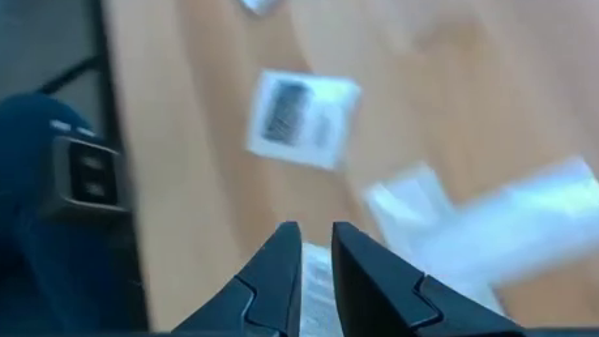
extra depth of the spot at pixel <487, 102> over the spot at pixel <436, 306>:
13.8 centimetres.
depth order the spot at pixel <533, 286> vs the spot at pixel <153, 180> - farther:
The spot at pixel <153, 180>.
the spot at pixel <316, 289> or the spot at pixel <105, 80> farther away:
The spot at pixel <105, 80>.
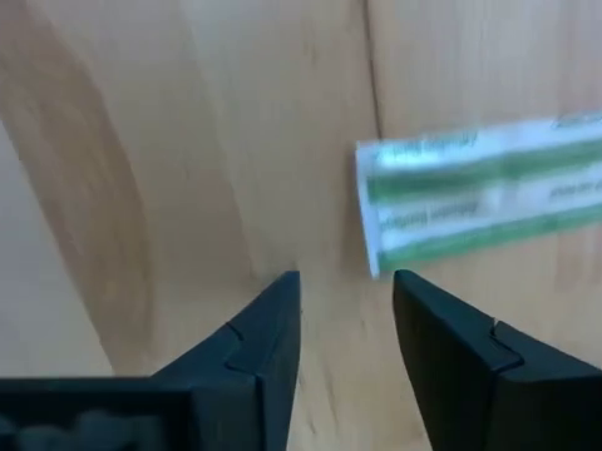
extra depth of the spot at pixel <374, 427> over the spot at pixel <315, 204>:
2.7 centimetres.
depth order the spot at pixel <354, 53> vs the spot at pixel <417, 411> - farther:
The spot at pixel <417, 411>.
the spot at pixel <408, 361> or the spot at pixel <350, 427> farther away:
The spot at pixel <350, 427>.
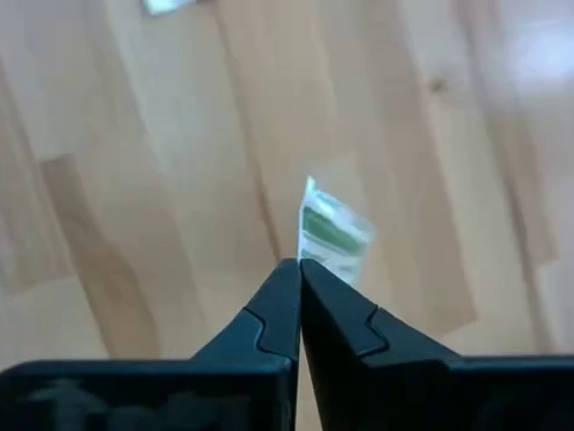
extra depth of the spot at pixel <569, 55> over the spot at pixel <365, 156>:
3.2 centimetres.
